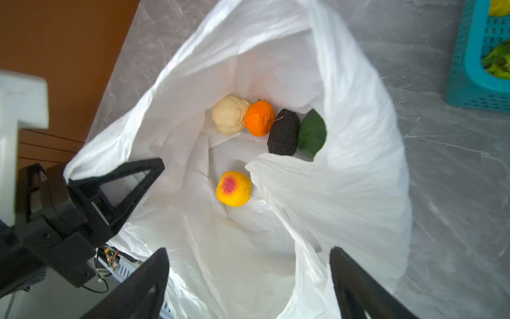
What's the forward offset of the orange fruit at pixel <259, 117> from the fingertips along the tool axis?
[1] 0.396 m
[2] 0.161 m
[3] 0.253 m
=> 3
fingertips to the dark green fruit at pixel <312, 130>, forward component along the tool axis only?
[1] 0.051 m
[2] 0.026 m
[3] 0.204 m
[4] 0.102 m
=> 3
Distance from the end of the fingers to the red-pink blush at pixel <229, 182>, please.
[1] 0.317 m
[2] 0.224 m
=> 2
left or right of the gripper, the orange fruit at pixel <259, 117>?
[1] right
[2] left
=> 1
